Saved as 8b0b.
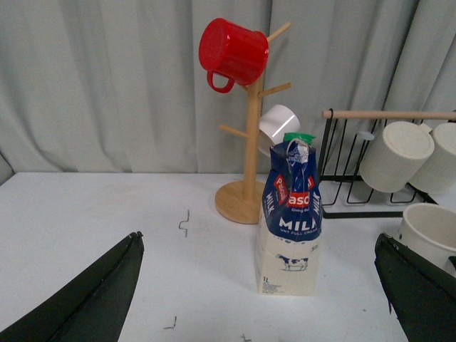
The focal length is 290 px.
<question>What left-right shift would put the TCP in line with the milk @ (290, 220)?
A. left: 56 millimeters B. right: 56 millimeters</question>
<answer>B</answer>
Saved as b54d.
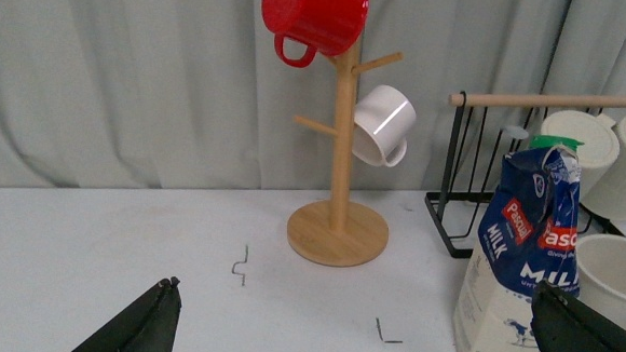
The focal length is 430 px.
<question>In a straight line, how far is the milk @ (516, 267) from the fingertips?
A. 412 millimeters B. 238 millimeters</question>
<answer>B</answer>
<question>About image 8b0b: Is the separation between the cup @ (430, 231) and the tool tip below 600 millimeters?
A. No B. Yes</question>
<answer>B</answer>
